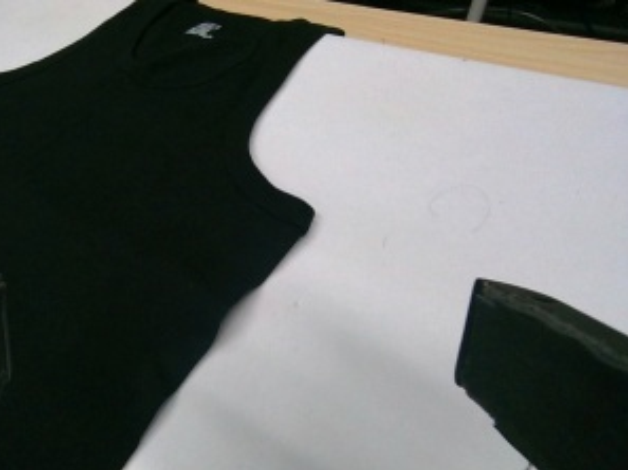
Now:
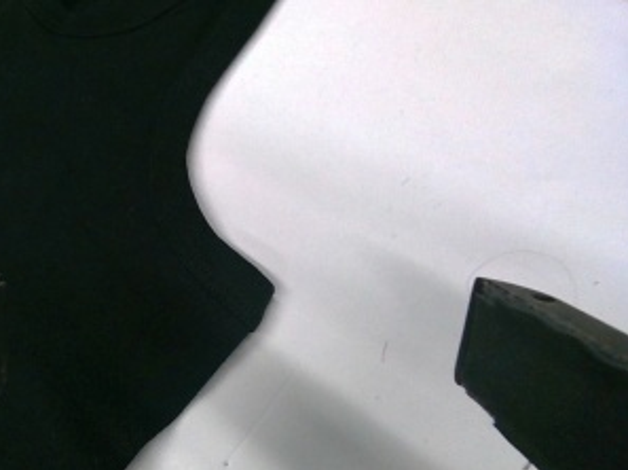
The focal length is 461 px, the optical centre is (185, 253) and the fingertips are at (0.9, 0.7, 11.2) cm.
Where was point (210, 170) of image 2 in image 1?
[266, 154]
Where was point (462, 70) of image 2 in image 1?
[413, 102]
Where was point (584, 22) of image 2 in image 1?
[481, 77]
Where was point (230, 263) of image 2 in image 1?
[286, 199]
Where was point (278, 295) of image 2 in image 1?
[316, 216]
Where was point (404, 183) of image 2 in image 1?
[386, 159]
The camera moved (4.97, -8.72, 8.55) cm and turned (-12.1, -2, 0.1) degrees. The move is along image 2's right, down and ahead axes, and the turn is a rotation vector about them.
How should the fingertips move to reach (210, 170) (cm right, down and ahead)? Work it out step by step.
In image 1: (266, 154)
Lens distortion: small
Corrected for the turn = (266, 154) rotated by (12.1, 2, -0.1) degrees = (289, 44)
Shift in y = 44 - 170 = -126 px
Pixels from centre = 44 - 253 = -209 px
Depth = (focal length * move down - pixels from centre * move ahead) / shift = (461 * (-8.72) - (-209) * 8.55) / (-126) = (-4019.92 - (-1786.95)) / (-126) = -2232.97 / (-126) = 17.7 cm
Right of the camera = (x - centre x) * depth / focal length = (210 - 185) * 17.7 / 461 = 1.0 cm
Down from the camera = (y - centre y) * depth / focal length = (170 - 253) * 17.7 / 461 = -3.2 cm
Offset = (right, down, depth) - fingertips = (1.0, -3.2, 17.7) - (0.9, 0.7, 11.2) = (0.1, -3.9, 6.5) cm
Between the fingers? no
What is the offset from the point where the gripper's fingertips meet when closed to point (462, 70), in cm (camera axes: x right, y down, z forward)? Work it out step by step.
In image 1: (413, 102)
Lens distortion: small
Corrected for the turn = (413, 102) rotated by (12.1, 2, -0.1) degrees = (458, -21)
Shift in y = -21 - 70 = -91 px
Pixels from centre = -21 - 253 = -274 px
Depth = (focal length * move down - pixels from centre * move ahead) / shift = (461 * (-8.72) - (-274) * 8.55) / (-91) = (-4019.92 - (-2342.7)) / (-91) = -1677.22 / (-91) = 18.4 cm
Right of the camera = (x - centre x) * depth / focal length = (462 - 185) * 18.4 / 461 = 11.1 cm
Down from the camera = (y - centre y) * depth / focal length = (70 - 253) * 18.4 / 461 = -7.3 cm
Offset = (right, down, depth) - fingertips = (11.1, -7.3, 18.4) - (0.9, 0.7, 11.2) = (10.2, -8.0, 7.2) cm
Between the fingers? no
